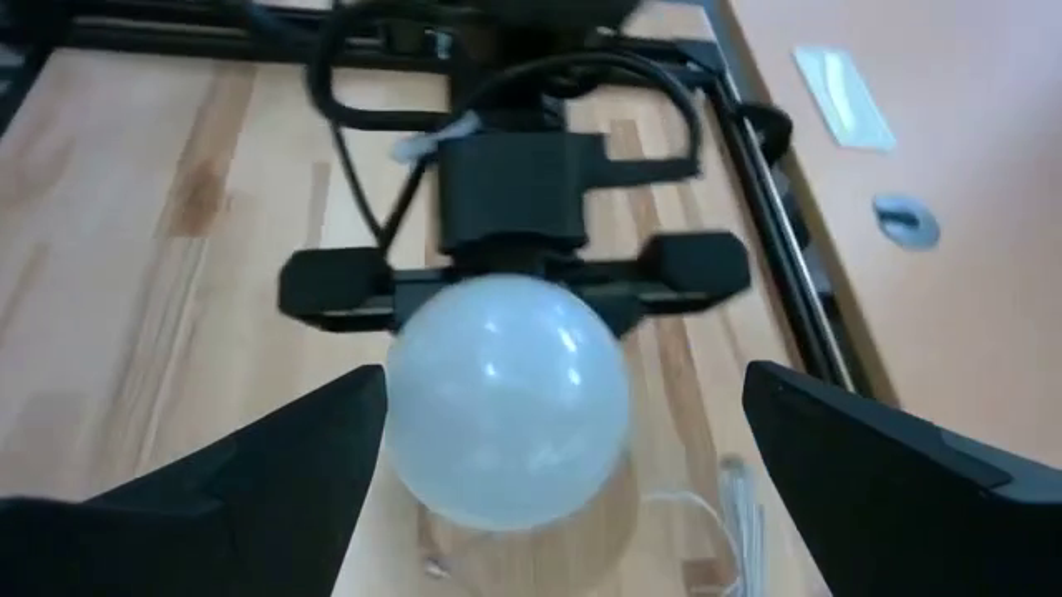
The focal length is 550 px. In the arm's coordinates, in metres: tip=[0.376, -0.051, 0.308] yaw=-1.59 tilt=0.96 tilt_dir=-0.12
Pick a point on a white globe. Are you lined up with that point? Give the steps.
White globe: at (506, 372)
Spot straight below the gripper: (561, 423)
Error right in the picture ≈ -0.013 m
Error up in the picture ≈ 0.011 m
Picture right, in the arm's axes = (cos(yaw), sin(yaw)) = (cos(-1.59), sin(-1.59)) = (-0.019, -1.000)
Picture up, in the arm's axes = (-sin(yaw), cos(yaw)) = (1.000, -0.019)
Move = error right · picture right + error up · picture up = -0.013 · (-0.019, -1.000) + 0.011 · (1.000, -0.019) = (0.011, 0.013) m
New position = tip + move = (0.376, -0.051) + (0.011, 0.013) = (0.387, -0.038) m
Distance to move = √(0.011² + 0.013²) = 0.017 m
Lined up (within 0.02 m)? 0.017 < 0.02, so yes
